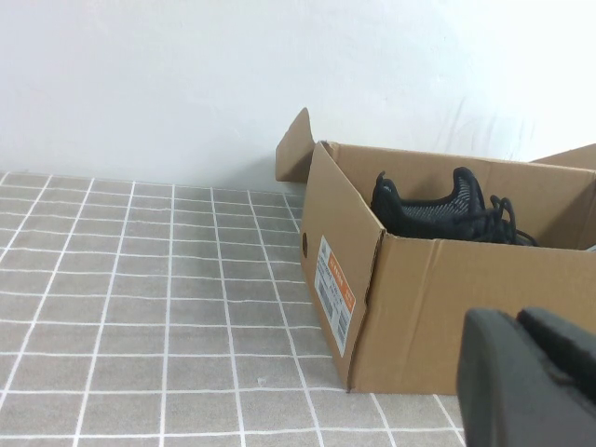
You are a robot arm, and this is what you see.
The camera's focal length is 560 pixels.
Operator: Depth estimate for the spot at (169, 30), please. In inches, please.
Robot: Estimated at 25.3 in.
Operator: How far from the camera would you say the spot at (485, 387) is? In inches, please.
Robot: Estimated at 3.8 in.
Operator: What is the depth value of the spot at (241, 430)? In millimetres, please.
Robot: It's 354 mm away.
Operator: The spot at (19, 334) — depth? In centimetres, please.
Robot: Estimated at 41.7 cm.
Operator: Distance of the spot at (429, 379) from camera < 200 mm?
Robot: nope
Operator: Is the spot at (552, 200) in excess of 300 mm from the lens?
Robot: yep
